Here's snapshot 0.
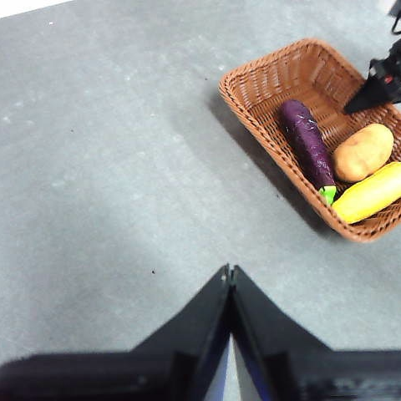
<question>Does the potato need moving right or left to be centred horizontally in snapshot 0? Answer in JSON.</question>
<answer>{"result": "left"}</answer>
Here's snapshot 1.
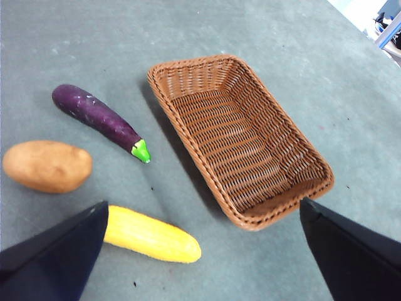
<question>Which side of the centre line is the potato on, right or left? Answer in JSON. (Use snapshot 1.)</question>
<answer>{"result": "left"}</answer>
